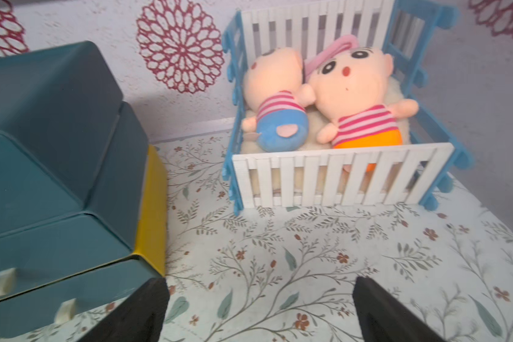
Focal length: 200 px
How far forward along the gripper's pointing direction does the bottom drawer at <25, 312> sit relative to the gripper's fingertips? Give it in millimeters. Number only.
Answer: 74
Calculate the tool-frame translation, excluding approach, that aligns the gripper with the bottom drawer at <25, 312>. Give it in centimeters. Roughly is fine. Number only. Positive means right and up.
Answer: (-26, -14)
